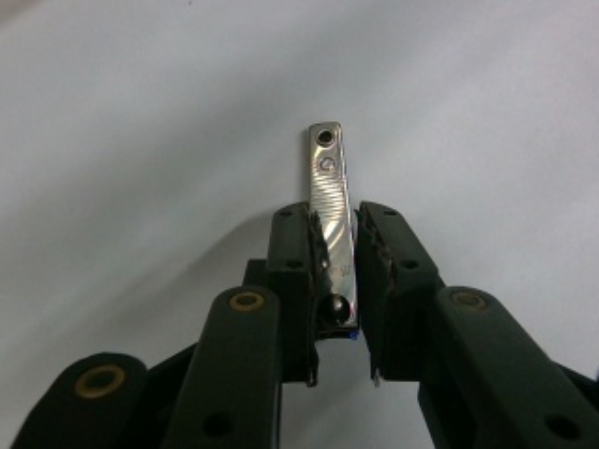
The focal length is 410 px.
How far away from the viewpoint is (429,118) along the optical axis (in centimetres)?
11.8

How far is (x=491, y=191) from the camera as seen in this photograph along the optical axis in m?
0.115

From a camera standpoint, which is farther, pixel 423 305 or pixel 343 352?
pixel 343 352

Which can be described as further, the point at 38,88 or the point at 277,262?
the point at 38,88

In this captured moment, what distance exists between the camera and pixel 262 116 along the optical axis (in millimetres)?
118

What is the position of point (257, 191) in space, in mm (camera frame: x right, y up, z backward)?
(-12, 9, -114)

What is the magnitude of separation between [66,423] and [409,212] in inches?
3.62

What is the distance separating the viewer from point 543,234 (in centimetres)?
11.3

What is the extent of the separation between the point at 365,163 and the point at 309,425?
0.072 metres

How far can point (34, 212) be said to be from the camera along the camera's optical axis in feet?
0.370

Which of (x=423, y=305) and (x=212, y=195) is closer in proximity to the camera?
(x=423, y=305)

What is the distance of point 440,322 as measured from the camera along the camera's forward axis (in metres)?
0.067

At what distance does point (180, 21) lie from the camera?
123 mm

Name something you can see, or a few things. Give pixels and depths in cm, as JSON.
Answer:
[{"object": "small metal nail clipper", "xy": [330, 201], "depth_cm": 9.4}]

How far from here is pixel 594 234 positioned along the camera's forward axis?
0.372 feet

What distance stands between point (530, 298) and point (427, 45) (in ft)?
0.258

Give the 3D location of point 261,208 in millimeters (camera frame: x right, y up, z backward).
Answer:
(-11, 4, -114)

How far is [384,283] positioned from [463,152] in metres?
0.062
